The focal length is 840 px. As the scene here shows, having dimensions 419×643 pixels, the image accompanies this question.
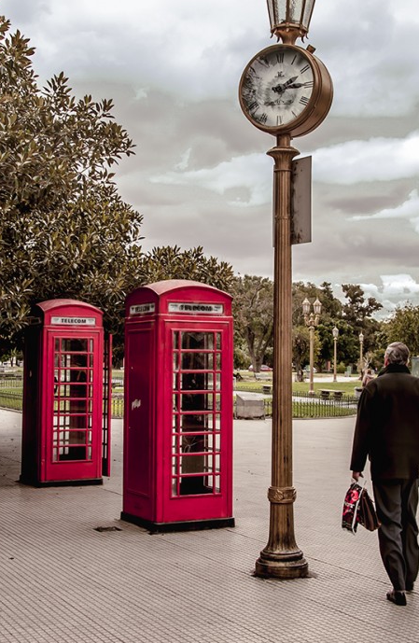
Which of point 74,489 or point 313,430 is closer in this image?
point 74,489

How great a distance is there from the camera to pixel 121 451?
1672cm

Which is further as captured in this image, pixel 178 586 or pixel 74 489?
pixel 74 489

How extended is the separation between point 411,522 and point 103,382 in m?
6.79

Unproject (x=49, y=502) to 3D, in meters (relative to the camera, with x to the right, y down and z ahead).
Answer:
(-1.94, 2.20, 10.30)

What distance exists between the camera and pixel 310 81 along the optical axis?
682 cm

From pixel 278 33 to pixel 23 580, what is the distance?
492 cm

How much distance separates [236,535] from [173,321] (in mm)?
2222

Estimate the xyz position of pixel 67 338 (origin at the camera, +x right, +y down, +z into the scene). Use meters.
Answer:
(-1.93, 0.23, 11.45)

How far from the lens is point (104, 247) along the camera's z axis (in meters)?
13.6

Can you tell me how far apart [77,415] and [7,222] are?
3.03 meters

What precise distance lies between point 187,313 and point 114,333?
609 centimetres

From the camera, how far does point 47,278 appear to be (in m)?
12.9

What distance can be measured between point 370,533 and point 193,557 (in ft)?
7.68

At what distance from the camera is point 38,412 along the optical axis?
37.6 ft

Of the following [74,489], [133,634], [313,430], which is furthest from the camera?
[313,430]

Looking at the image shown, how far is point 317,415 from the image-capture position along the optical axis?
2693 centimetres

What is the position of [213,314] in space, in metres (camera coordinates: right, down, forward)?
(0.04, -0.08, 8.66)

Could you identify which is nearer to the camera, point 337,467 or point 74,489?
point 74,489

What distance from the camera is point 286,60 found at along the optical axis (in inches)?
274

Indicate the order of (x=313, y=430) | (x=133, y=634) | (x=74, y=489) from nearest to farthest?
(x=133, y=634)
(x=74, y=489)
(x=313, y=430)

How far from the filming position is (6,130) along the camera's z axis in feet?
36.3

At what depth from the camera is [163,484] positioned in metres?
8.42
